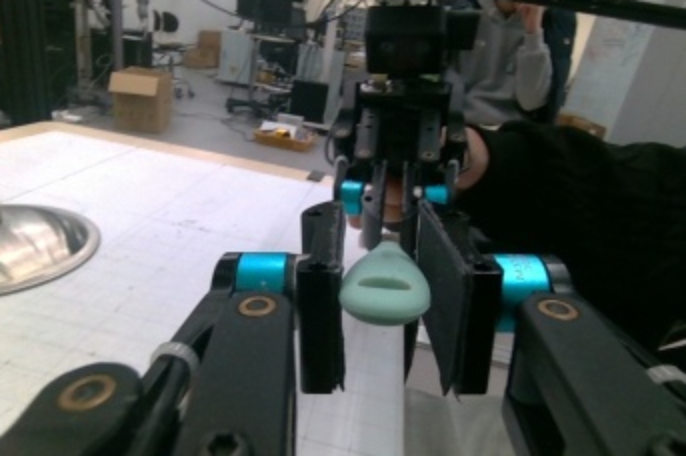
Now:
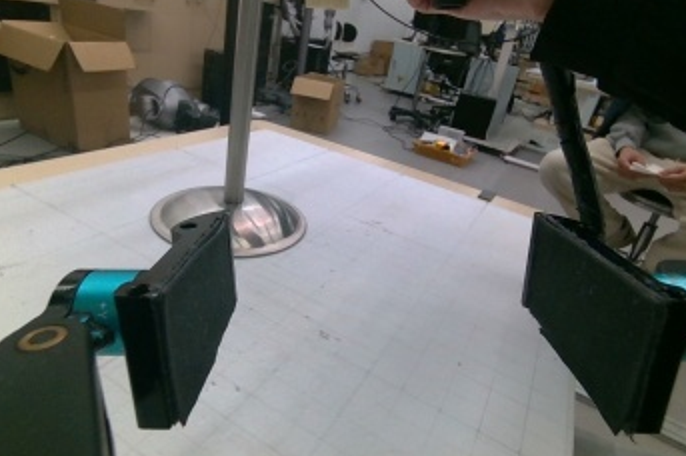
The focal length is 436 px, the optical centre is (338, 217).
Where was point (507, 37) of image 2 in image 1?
[329, 18]
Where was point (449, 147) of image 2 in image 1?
[289, 133]
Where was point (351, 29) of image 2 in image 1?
[171, 18]
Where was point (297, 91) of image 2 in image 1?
[115, 88]
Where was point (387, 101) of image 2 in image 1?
[222, 92]
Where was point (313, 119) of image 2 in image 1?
[140, 118]
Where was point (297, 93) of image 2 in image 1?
[115, 90]
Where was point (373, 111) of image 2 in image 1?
[208, 104]
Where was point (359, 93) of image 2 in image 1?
[190, 86]
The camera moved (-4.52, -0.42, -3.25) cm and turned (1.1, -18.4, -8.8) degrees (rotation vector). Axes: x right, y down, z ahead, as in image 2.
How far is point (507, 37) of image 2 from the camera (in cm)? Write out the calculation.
Match in image 1: (329, 18)
Lens distortion: small
Without the rotation = (329, 18) rotated by (-1.1, 18.4, 8.8) degrees = (504, 29)
Disparity in y = 29 - 37 = -8 px, too small to triangulate
Depth ~ 336.8 cm
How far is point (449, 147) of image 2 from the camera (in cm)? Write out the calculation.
Match in image 1: (289, 133)
Lens distortion: small
Without the rotation = (289, 133) rotated by (-1.1, 18.4, 8.8) degrees = (443, 144)
Disparity in x = 443 - 449 = -6 px, too small to triangulate
Depth ~ 291.6 cm
